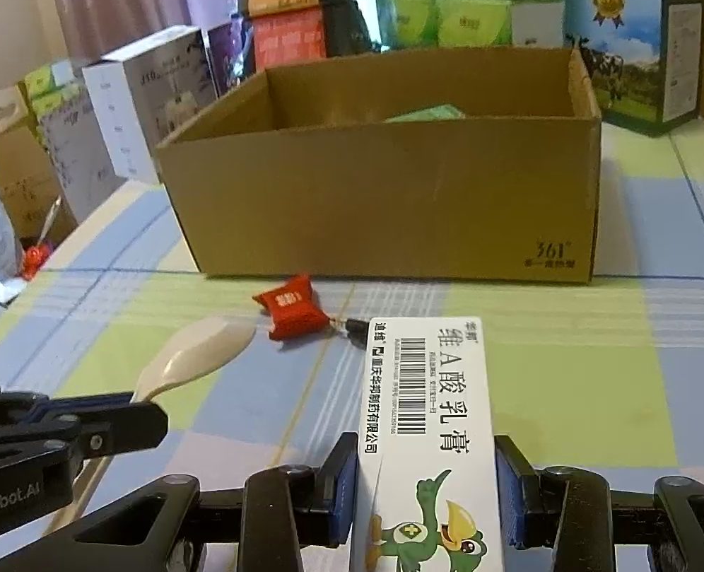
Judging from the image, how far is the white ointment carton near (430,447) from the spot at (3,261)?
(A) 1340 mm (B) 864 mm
(A) 1340 mm
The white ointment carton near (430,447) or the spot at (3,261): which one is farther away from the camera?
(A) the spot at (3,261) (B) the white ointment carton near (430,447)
(A) the spot at (3,261)
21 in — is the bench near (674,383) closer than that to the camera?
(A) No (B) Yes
(B) Yes
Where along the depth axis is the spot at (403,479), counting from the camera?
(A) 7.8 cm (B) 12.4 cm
(B) 12.4 cm
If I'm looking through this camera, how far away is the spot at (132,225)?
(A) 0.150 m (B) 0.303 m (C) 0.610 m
(C) 0.610 m
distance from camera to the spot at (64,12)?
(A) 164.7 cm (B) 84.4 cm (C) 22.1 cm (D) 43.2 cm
(A) 164.7 cm
